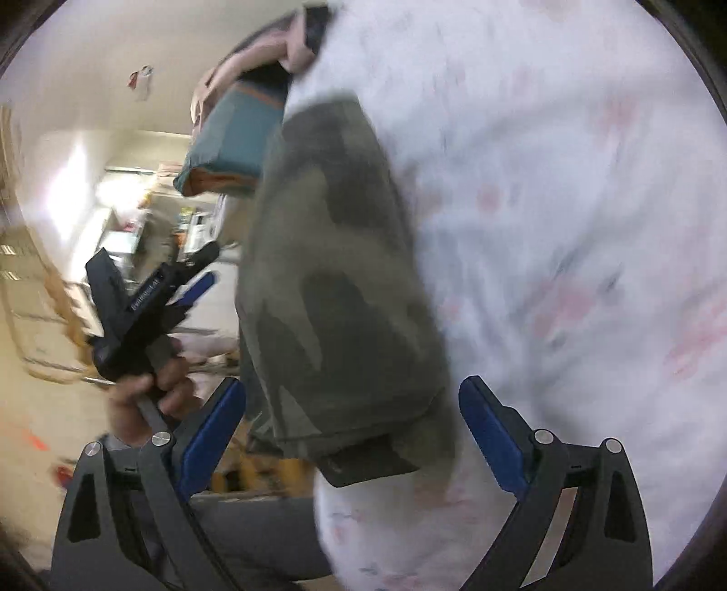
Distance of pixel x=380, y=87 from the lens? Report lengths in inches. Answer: 9.0
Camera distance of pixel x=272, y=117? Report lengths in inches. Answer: 25.1
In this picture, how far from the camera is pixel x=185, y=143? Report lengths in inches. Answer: 107.6
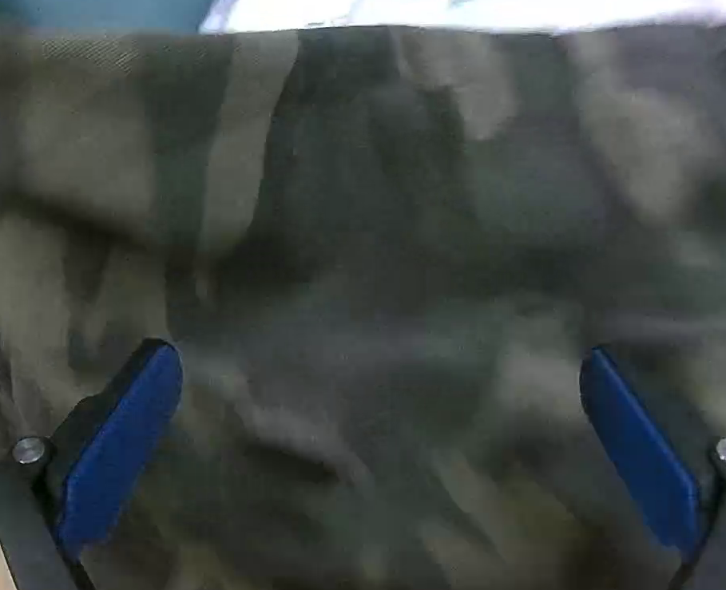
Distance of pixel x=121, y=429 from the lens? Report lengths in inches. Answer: 3.4
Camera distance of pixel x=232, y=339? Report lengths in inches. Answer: 5.9
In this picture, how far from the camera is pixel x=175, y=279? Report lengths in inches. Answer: 6.0
